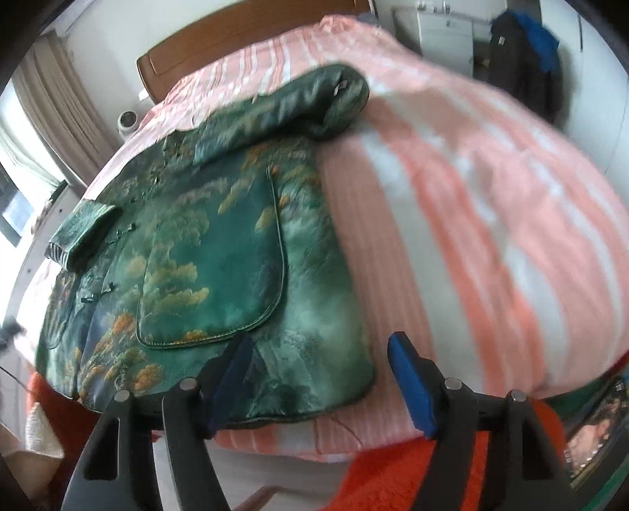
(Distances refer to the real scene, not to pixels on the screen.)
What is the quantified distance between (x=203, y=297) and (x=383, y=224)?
153 mm

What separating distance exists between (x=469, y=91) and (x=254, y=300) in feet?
1.717

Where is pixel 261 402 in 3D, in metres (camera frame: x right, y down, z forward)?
(-0.028, 0.076, 0.110)

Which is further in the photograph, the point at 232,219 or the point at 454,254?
the point at 232,219

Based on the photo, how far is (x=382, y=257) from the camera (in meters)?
0.177

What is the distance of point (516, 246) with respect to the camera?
0.147m

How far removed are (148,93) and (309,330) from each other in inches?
101.45

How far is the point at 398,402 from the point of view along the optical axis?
11.5 centimetres

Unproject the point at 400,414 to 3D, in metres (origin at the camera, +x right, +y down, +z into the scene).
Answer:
(0.048, 0.087, 0.110)

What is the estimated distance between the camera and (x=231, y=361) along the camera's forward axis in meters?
0.085

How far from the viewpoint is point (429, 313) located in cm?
14.3

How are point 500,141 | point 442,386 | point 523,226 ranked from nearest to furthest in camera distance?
1. point 442,386
2. point 523,226
3. point 500,141

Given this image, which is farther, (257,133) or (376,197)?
(257,133)

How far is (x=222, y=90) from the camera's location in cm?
87.8

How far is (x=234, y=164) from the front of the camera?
0.279 metres

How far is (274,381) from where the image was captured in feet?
0.384

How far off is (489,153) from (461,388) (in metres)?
0.278

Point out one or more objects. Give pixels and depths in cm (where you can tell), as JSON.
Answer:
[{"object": "white cabinet", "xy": [446, 33]}, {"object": "wooden headboard", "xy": [235, 41]}, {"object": "green patterned jacket", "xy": [220, 252], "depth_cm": 19.3}, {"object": "pink-and-white striped bed", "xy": [493, 220], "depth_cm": 17.0}]
